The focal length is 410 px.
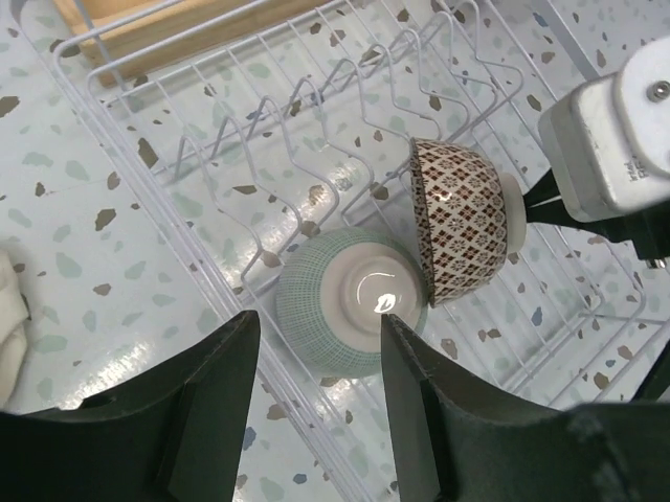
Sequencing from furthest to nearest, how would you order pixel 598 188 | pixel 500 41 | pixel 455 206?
pixel 500 41 → pixel 455 206 → pixel 598 188

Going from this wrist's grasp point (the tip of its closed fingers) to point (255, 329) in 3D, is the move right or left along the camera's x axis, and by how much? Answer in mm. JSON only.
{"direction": "left", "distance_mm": 21}

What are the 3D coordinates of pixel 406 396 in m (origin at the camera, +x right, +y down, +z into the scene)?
(0.015, 0.033, 0.094)

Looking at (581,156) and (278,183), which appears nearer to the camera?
(581,156)

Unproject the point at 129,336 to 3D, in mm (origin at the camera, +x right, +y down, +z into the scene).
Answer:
(-151, 58, 289)

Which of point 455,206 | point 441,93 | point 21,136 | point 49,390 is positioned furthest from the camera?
point 441,93

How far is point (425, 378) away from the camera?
0.09m

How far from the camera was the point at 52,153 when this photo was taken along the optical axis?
0.973ft

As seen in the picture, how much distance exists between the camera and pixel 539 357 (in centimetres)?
36.9

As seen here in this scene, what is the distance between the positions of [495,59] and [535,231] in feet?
0.60

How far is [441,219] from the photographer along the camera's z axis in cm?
22.5

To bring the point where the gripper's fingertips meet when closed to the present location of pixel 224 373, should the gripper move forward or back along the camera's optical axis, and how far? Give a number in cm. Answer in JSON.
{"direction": "back", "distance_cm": 4.8}

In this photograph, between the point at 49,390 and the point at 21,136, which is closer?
the point at 49,390

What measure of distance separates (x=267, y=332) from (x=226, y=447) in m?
0.21

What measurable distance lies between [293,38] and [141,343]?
28.4 centimetres

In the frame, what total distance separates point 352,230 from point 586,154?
0.16 m

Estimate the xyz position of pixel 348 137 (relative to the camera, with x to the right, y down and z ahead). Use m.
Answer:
(0.006, -0.103, 0.358)

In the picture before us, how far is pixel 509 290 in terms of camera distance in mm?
370

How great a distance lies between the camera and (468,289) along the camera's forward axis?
25.1 cm

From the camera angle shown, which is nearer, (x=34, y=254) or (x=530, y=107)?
(x=34, y=254)

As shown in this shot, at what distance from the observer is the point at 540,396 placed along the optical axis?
1.185 ft

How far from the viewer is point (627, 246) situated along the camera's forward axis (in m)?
0.41

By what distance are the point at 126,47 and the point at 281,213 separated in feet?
0.52

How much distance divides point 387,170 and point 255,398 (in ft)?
0.72

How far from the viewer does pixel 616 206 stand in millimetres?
125

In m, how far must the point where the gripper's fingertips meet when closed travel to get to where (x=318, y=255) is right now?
0.11

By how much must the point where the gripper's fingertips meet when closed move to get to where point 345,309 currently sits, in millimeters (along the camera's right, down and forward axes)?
(11, 8, 93)
